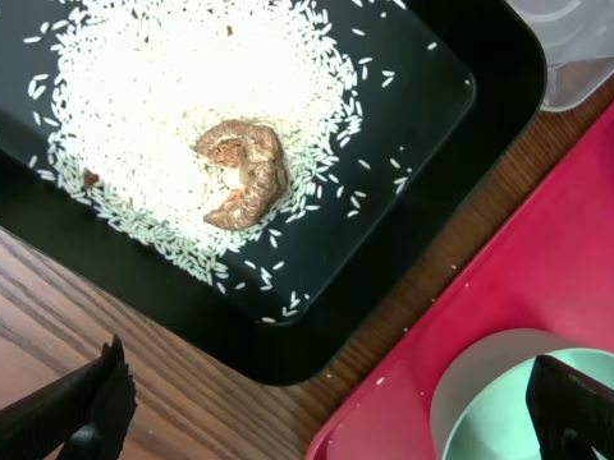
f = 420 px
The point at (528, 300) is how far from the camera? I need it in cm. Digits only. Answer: 23.3
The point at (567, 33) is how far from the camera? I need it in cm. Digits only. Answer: 19.5
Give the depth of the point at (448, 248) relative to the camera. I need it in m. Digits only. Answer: 0.223
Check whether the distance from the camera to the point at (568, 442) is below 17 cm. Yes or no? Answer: Yes
